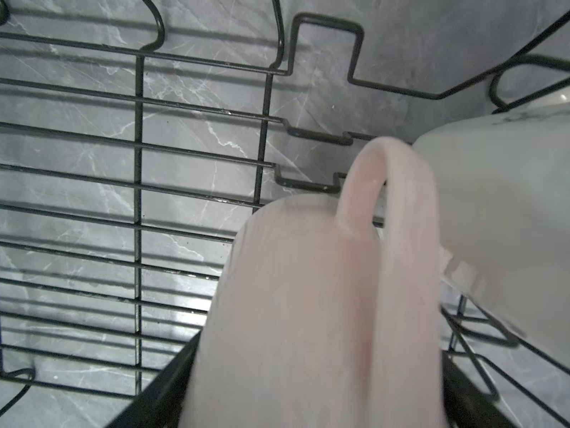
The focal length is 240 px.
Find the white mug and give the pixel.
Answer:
(542,222)

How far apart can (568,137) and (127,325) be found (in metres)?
0.27

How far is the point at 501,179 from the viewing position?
0.07 metres

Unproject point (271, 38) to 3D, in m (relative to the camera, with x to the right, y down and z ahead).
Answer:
(-0.008, -0.109, 0.158)

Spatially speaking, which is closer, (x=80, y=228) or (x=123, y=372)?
(x=80, y=228)

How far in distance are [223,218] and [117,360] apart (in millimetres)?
149

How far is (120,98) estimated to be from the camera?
174 mm

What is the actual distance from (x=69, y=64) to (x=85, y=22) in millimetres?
28

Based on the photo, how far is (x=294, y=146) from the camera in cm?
16.9

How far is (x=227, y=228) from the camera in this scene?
0.19 meters

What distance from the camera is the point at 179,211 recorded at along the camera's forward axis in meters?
0.19

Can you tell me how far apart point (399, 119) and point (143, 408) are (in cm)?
18.3

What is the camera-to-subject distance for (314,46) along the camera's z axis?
155 mm

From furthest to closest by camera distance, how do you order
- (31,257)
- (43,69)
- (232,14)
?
(31,257) → (43,69) → (232,14)

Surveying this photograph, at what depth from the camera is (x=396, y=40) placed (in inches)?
5.87

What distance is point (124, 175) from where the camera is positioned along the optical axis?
187 millimetres

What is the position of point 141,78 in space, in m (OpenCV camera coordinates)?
(-0.097, -0.087, 0.172)
